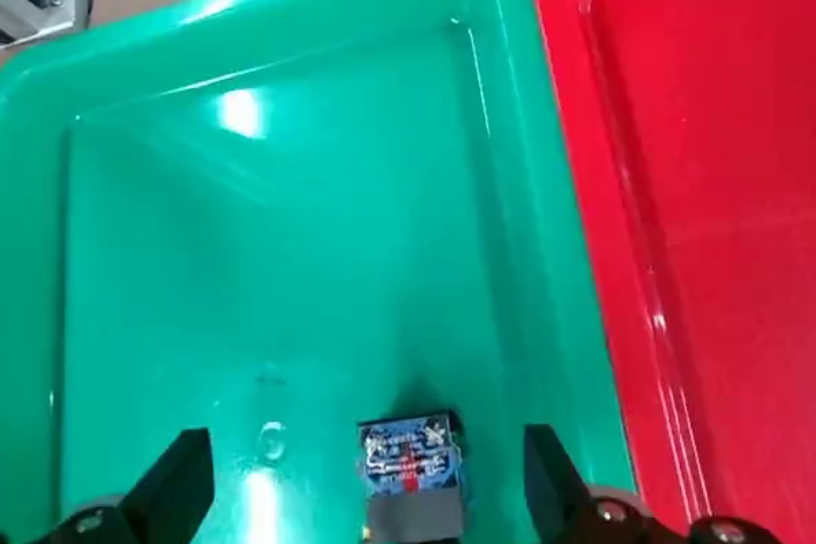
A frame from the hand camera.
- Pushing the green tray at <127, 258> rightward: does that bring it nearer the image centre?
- yes
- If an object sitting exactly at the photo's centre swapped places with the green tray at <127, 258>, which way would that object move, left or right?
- left
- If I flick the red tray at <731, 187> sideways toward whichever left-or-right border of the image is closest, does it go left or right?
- right
